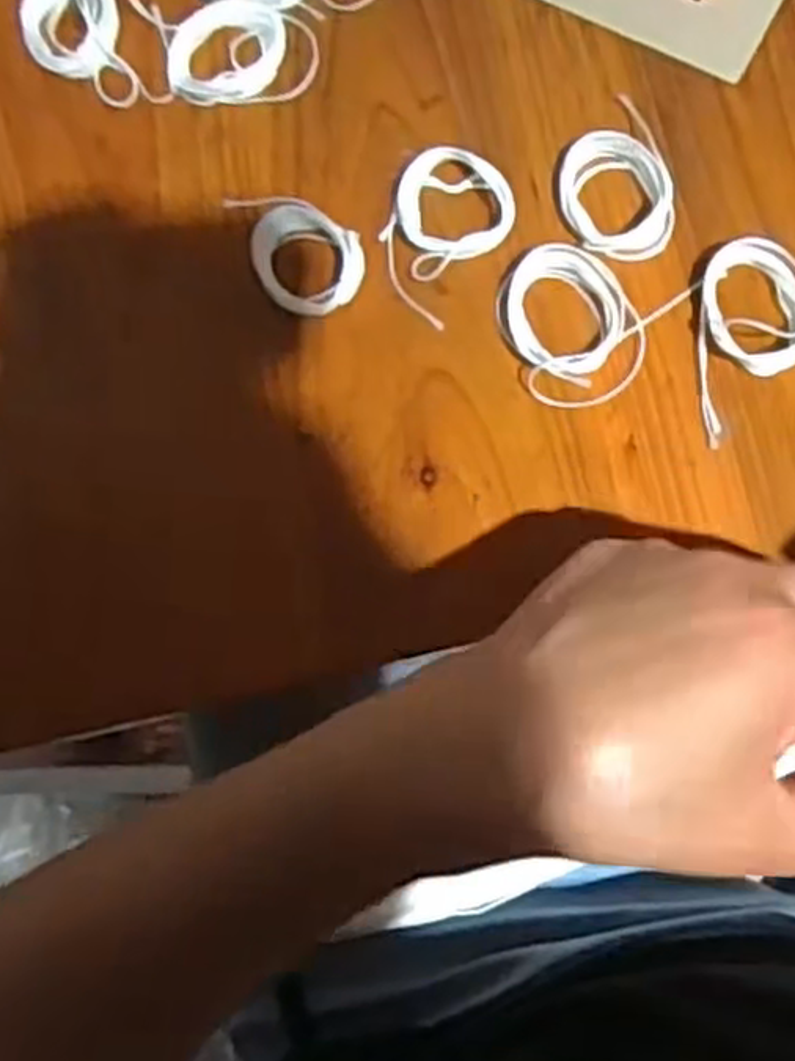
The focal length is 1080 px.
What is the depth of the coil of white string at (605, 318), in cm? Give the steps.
Edges: (570, 245), (570, 407)
True size ≈ 5.3 cm
Size in the image = 407 − 245 = 162 px
Distance from the camera = focal length × true size ÷ size in the image = 1080 × 5.3 ÷ 162 = 35.3 cm
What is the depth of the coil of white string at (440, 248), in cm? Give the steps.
Edges: (490, 162), (395, 292)
True size ≈ 5.4 cm
Size in the image = √((490 − 395)² + (292 − 162)²) = 161 px
Distance from the camera = focal length × true size ÷ size in the image = 1080 × 5.4 ÷ 161 = 36.2 cm
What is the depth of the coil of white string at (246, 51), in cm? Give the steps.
Edges: (166, 51), (287, 51)
True size ≈ 4.3 cm
Size in the image = 287 − 166 = 121 px
Distance from the camera = focal length × true size ÷ size in the image = 1080 × 4.3 ÷ 121 = 38.4 cm
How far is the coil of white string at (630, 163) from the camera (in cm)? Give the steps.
Edges: (621, 100), (621, 263)
True size ≈ 5.4 cm
Size in the image = 263 − 100 = 163 px
Distance from the camera = focal length × true size ÷ size in the image = 1080 × 5.4 ÷ 163 = 35.8 cm
